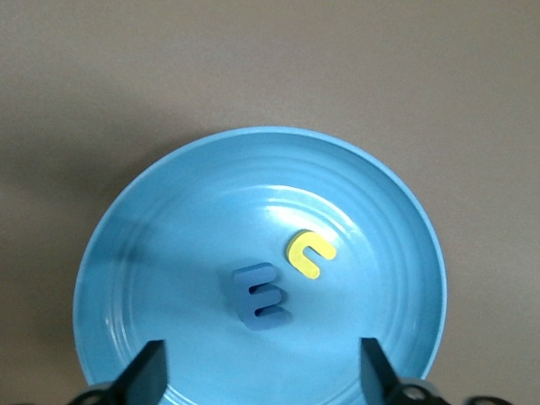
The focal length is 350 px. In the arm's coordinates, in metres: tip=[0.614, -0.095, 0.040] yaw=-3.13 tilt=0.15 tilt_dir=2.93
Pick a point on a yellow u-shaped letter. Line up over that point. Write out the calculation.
Yellow u-shaped letter: at (299, 246)
Spot straight below the gripper: (258, 315)
Error right in the image ~ 0.023 m
Error up in the image ~ 0.040 m
Image right, in the arm's axes = (cos(yaw), sin(yaw)) = (cos(-3.13), sin(-3.13)) = (-1.000, -0.012)
Image up, in the arm's axes = (-sin(yaw), cos(yaw)) = (0.012, -1.000)
Move = error right * image right + error up * image up = 0.023 * (-1.000, -0.012) + 0.040 * (0.012, -1.000) = (-0.023, -0.040) m
Goal = tip + move = (0.614, -0.095) + (-0.023, -0.040) = (0.591, -0.135) m
Length of the move = sqrt((-0.023)**2 + (-0.040)**2) = 0.046 m
Lined up to begin with (within 0.02 m)? 0.046 >= 0.02, so no
